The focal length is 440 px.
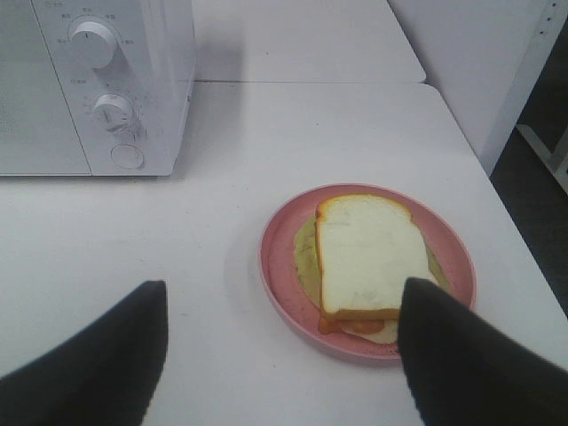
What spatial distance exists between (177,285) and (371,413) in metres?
0.215

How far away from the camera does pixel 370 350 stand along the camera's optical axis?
1.288 ft

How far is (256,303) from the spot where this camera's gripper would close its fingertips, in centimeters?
32.5

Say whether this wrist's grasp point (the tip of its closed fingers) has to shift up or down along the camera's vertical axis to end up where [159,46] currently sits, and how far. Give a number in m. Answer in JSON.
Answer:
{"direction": "up", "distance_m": 0.187}

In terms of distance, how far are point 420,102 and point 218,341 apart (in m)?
0.494

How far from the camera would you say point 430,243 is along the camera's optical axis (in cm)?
47.8

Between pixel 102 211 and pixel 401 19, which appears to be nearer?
pixel 102 211

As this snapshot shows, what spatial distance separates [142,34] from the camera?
16.35 inches

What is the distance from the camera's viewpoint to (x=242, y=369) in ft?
1.275

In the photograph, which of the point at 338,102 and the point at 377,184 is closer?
the point at 377,184

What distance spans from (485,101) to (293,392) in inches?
17.70

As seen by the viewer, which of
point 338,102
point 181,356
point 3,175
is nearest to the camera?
point 181,356

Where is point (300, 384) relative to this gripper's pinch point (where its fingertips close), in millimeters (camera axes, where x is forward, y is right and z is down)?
(260, 14, 130)

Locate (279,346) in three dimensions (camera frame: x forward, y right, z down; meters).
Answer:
(0.405, -0.004, 0.138)

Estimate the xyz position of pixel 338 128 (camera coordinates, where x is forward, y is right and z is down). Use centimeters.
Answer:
(65.0, 8.0, -9.8)

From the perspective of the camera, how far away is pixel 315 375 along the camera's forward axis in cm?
38.7

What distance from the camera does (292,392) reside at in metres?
0.376

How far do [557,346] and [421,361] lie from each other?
15.49 inches

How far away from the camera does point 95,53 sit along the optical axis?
406mm

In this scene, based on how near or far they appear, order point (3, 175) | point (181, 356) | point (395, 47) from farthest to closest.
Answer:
point (395, 47) > point (3, 175) > point (181, 356)

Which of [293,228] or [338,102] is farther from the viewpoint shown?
[338,102]

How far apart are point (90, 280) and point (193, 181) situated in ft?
0.556

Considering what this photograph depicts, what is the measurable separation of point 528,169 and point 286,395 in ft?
5.393

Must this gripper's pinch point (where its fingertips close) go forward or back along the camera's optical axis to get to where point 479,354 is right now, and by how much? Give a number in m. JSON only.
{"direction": "back", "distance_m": 0.040}

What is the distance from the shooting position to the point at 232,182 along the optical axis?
559mm

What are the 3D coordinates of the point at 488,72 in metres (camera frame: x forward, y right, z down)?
(0.589, 0.270, -0.162)

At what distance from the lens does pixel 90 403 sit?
0.242ft
